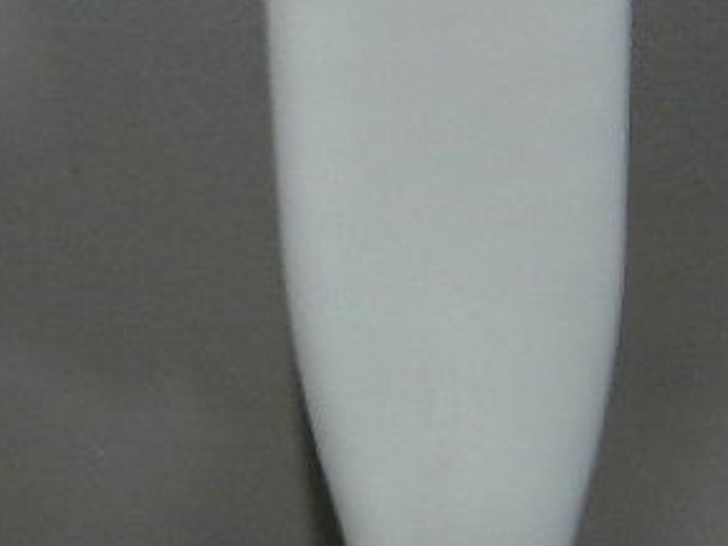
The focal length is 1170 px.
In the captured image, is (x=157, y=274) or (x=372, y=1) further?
(x=157, y=274)

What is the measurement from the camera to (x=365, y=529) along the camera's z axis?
0.131m

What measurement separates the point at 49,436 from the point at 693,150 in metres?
0.130

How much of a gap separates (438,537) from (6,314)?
117 millimetres

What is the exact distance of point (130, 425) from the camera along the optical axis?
8.73 inches

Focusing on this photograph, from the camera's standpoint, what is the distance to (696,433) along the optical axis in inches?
8.70

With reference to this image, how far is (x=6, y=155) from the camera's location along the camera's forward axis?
0.690ft

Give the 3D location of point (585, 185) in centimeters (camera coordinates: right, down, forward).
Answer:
(2.3, -0.9, 12.2)

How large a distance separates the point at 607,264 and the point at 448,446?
0.084 ft

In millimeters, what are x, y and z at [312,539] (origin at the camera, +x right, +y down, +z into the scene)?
(-10, 50, 226)

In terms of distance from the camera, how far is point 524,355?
0.124m

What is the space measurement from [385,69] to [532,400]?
38 millimetres

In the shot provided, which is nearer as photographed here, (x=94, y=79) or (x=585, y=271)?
(x=585, y=271)

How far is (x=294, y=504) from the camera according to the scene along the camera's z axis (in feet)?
0.738

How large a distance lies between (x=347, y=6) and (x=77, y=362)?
0.124m

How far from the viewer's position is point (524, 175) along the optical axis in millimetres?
120

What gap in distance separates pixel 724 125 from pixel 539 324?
101 mm

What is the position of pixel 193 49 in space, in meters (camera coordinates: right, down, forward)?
(-0.030, -0.040, 0.205)

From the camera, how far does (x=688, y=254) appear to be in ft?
0.700

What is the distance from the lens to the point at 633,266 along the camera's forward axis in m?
0.214

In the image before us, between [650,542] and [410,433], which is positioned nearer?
[410,433]
